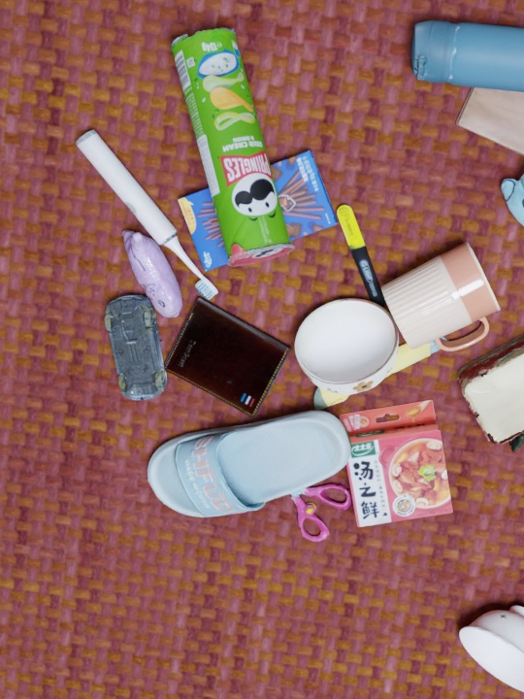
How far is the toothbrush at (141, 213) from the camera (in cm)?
98.3
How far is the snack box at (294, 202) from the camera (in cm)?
97.8
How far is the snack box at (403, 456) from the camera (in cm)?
102.8
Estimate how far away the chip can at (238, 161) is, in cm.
92.2
